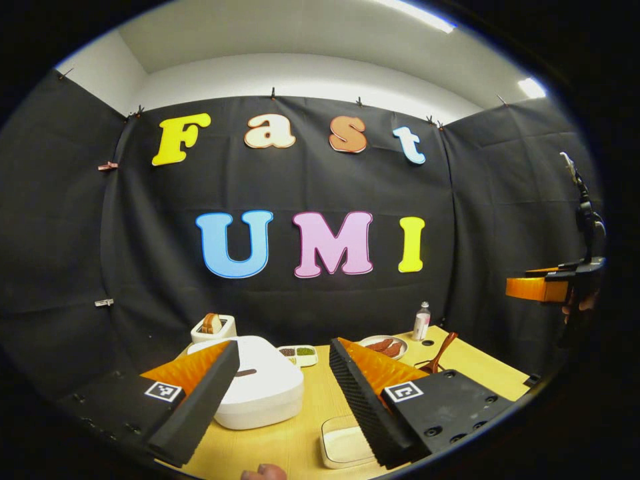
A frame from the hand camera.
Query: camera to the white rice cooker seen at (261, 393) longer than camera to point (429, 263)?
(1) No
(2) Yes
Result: 1
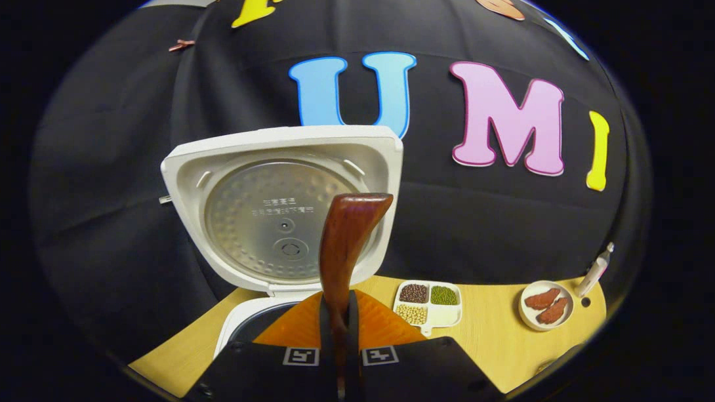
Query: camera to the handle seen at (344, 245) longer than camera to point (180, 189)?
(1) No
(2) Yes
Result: 1
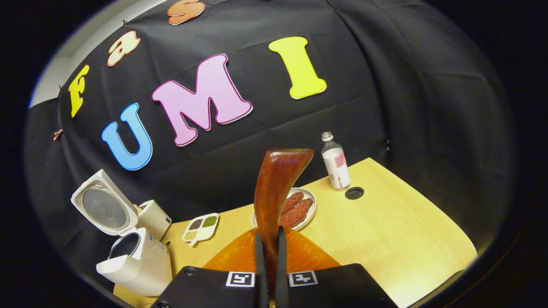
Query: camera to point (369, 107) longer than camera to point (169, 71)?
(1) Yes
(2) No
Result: 1
